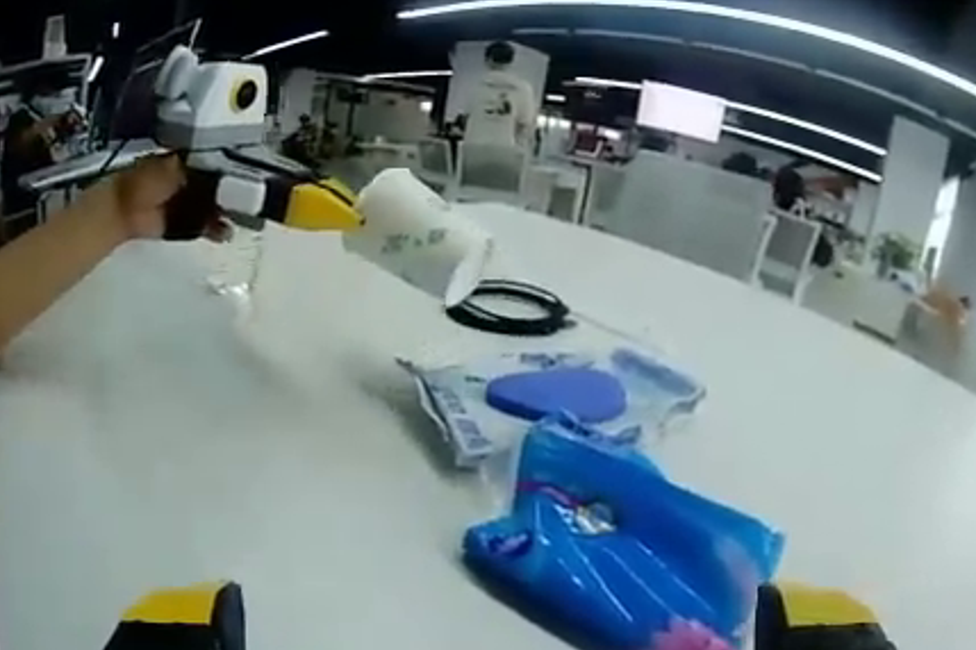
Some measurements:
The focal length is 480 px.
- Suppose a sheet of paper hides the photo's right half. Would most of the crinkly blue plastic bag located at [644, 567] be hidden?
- Yes
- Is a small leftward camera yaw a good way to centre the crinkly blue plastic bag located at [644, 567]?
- No
